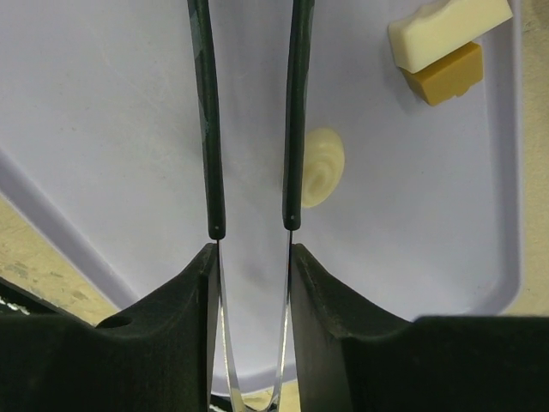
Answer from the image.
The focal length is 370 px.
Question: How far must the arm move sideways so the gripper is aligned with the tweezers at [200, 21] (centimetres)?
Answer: 1.5cm left or so.

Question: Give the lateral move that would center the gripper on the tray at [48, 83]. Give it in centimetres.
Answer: For the tray at [48, 83]: 8.3cm left.

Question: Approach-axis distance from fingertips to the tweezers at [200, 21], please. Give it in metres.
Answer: Around 0.027m to go.

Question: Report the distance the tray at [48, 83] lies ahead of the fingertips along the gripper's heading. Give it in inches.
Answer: Roughly 2.0in.

